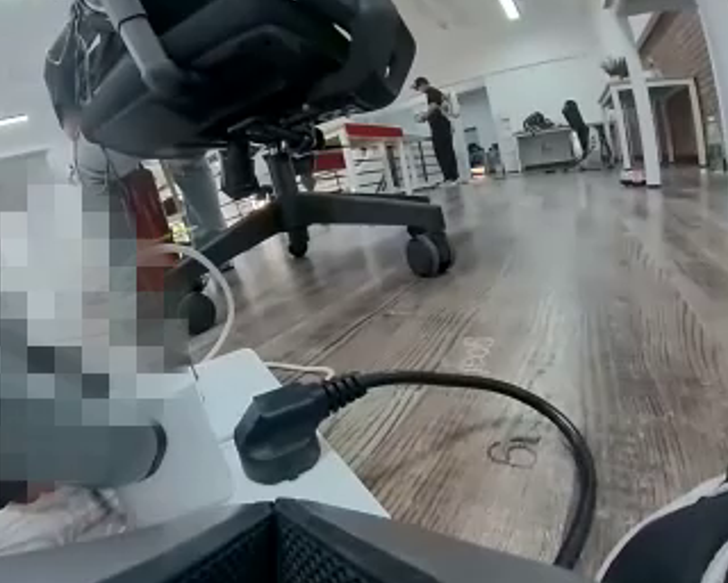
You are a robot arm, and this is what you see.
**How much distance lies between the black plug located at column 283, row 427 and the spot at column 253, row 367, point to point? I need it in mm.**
121

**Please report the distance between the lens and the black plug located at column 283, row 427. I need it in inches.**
4.9

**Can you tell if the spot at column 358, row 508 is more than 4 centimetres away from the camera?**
Yes

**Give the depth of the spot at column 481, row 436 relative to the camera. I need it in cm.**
17.3

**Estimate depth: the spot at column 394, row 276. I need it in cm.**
54.7

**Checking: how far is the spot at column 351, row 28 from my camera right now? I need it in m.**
0.439

